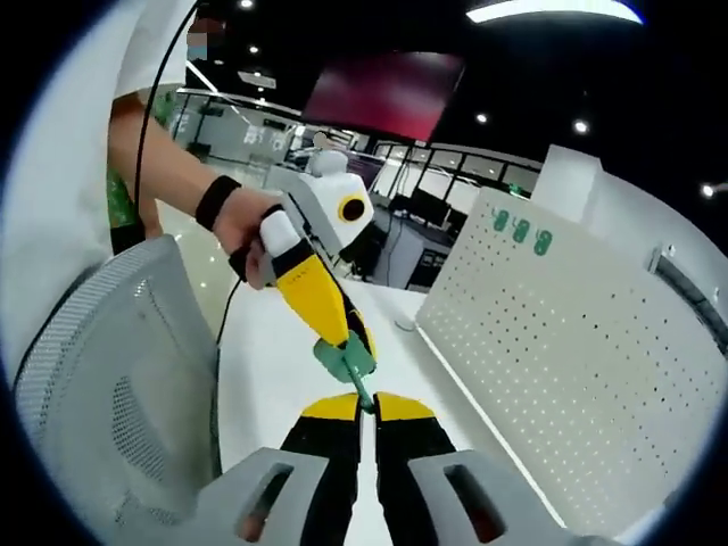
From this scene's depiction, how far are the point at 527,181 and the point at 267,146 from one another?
5.725 metres

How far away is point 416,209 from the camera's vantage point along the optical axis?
2.913 m

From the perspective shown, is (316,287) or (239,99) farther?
(239,99)

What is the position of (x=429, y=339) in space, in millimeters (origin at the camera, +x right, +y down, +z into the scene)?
(145, 137, 544)

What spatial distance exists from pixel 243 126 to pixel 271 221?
6.585 m

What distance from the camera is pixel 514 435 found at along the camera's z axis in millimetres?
294

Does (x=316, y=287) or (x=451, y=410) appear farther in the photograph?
(x=451, y=410)

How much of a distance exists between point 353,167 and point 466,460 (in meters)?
0.889

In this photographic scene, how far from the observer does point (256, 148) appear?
4919 millimetres

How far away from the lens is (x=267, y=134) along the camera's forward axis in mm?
4864

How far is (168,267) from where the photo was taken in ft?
0.586

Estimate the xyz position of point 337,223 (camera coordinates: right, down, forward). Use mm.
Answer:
(-27, -52, 211)

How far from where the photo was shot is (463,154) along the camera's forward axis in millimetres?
4137

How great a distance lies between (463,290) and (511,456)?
350 mm

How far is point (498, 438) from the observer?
31.8 cm

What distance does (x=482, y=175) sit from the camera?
3.717 m

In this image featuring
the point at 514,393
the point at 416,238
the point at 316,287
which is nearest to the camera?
the point at 316,287

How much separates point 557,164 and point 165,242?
3221 mm

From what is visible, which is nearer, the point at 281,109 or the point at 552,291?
the point at 552,291

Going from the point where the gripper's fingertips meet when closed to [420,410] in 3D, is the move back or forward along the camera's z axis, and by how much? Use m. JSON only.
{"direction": "back", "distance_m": 0.039}

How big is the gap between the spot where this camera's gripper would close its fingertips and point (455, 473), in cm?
8.1

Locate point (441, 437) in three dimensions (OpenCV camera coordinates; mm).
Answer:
(24, 52, 65)

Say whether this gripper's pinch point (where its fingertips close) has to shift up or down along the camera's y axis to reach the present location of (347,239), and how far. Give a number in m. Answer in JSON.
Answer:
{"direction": "up", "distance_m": 0.096}

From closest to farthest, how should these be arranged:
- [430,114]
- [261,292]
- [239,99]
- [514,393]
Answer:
[514,393] < [261,292] < [430,114] < [239,99]

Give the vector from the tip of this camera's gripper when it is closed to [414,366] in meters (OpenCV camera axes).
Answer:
(0.079, 0.110, 0.311)

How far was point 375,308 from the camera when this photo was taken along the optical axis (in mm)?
587

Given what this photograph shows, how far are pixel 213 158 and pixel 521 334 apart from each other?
6.772 metres
